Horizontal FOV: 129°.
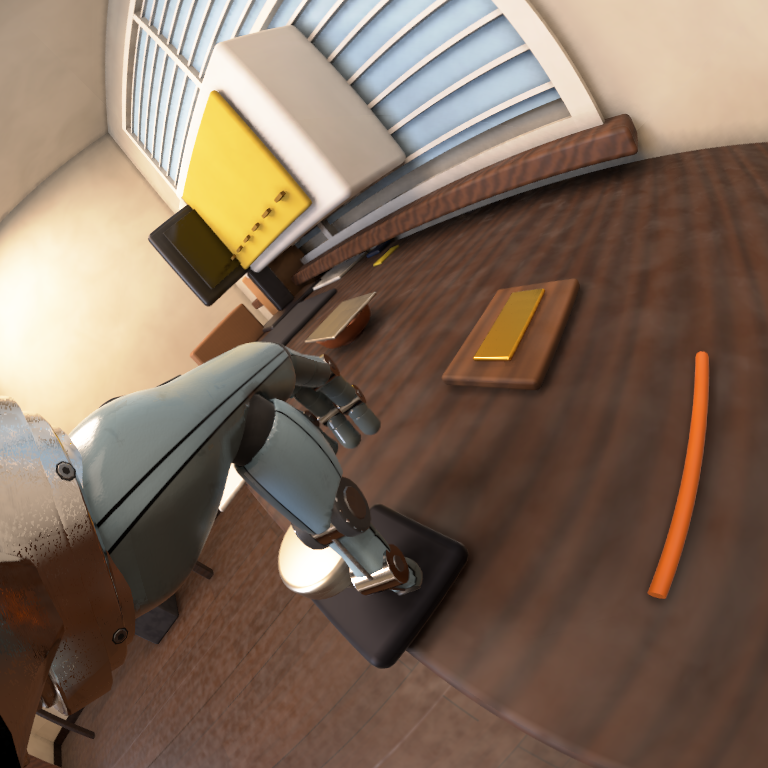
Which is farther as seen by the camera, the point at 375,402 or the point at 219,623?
the point at 219,623

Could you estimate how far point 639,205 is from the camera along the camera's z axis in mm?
318

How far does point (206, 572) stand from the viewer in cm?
161.6

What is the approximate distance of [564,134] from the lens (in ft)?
1.46

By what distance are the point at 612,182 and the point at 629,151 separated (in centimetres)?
7.4

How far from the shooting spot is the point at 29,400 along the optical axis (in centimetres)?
133.3

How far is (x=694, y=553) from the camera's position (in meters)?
0.10

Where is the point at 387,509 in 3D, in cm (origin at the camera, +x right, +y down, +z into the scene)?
(0.2, 8.8, 22.8)

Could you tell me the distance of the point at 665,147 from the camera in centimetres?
36.7

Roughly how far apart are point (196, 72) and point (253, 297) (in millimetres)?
1564

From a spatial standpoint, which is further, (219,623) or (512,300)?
(219,623)

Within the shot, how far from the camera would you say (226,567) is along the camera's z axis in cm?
163.0

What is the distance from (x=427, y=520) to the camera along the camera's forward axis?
0.721ft

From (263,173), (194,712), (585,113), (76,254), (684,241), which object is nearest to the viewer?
(684,241)

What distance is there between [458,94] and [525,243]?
1.309 ft

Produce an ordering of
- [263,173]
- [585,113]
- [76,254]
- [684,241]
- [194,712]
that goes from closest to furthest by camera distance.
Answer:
[684,241], [585,113], [263,173], [194,712], [76,254]

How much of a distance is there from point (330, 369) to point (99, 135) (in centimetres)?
290.3

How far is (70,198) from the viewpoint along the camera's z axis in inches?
53.65

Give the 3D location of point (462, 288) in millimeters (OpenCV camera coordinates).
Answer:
(108, -132, 451)

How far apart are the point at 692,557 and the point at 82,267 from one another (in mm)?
2657

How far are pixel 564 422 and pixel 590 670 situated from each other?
15.4cm

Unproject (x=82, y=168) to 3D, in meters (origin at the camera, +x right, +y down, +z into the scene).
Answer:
(-2.091, -1.495, 1.365)
